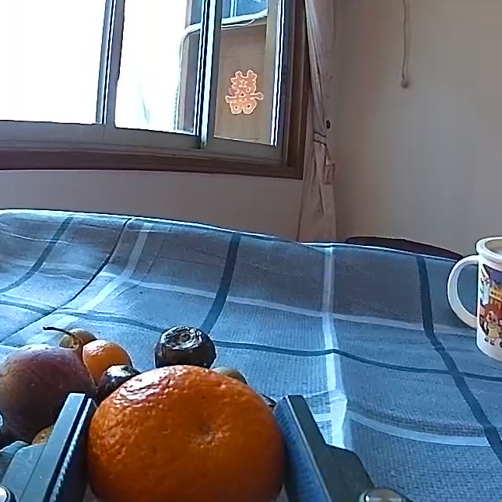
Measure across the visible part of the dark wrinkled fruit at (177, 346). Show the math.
True size: about 3.9 cm
Endpoints: (155, 346), (216, 348)
Size in pixels = sqrt((216 - 155)^2 + (348 - 346)^2) = 61 px
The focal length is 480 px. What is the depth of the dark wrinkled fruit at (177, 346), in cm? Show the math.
Depth = focal length * true size / size in pixels = 480 * 3.9 / 61 = 30.7 cm
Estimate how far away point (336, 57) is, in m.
2.371
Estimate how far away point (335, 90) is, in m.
2.445
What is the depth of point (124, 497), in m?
0.090
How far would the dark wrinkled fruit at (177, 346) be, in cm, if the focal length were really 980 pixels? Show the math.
Depth = focal length * true size / size in pixels = 980 * 3.9 / 61 = 62.7 cm
